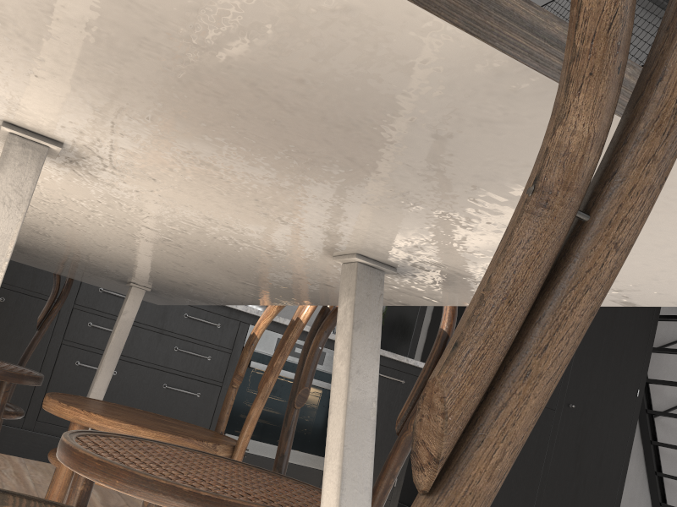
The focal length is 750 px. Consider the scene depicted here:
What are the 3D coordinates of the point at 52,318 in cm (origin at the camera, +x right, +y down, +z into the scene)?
(-88, 20, 228)

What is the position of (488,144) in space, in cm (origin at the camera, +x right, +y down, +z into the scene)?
(9, -6, 44)

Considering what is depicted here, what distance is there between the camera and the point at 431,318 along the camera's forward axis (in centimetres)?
500

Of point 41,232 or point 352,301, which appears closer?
point 352,301

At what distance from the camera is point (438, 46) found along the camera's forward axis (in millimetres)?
342

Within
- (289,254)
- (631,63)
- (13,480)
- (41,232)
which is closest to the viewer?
(631,63)

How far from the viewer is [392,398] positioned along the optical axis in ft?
13.5

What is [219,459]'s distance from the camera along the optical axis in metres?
1.25

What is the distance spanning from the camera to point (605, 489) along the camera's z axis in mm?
4795

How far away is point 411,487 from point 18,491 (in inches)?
102

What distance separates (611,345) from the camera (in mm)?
4886

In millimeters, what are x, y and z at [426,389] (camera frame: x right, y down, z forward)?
(32, 50, 273)

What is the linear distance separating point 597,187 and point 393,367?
393cm

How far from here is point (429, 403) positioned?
0.27 m

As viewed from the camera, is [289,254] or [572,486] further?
[572,486]

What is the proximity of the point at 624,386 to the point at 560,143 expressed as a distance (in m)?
5.06

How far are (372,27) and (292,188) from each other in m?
0.30

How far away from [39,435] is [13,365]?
1238 mm

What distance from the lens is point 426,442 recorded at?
268 millimetres

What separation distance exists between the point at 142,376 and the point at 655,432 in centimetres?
409

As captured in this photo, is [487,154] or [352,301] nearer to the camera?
[487,154]

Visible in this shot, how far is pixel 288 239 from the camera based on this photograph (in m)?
0.85

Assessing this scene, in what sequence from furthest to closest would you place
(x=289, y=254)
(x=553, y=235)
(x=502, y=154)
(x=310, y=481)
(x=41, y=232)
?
(x=310, y=481), (x=41, y=232), (x=289, y=254), (x=502, y=154), (x=553, y=235)
